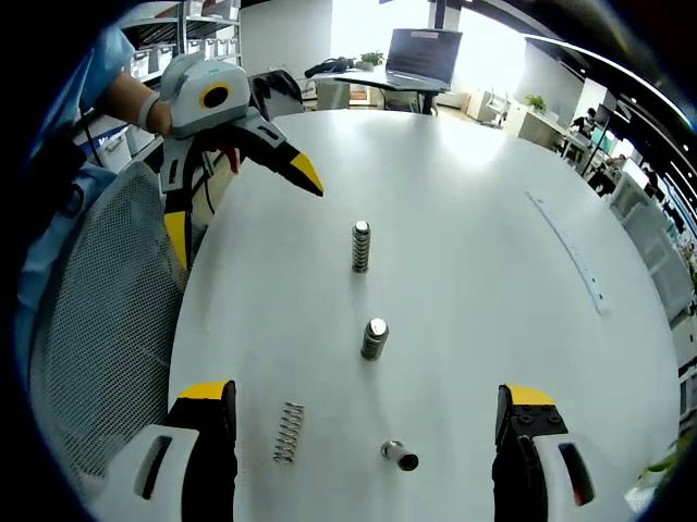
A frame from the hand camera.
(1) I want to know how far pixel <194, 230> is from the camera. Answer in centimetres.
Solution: roughly 27.0 centimetres
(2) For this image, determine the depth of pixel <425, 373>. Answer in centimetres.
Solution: roughly 17.7 centimetres
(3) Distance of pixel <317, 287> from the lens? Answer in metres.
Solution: roughly 0.222 metres
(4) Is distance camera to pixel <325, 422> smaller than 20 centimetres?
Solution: yes
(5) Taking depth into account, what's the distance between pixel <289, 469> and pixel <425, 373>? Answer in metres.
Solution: roughly 0.139 metres
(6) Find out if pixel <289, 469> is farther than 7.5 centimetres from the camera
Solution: yes
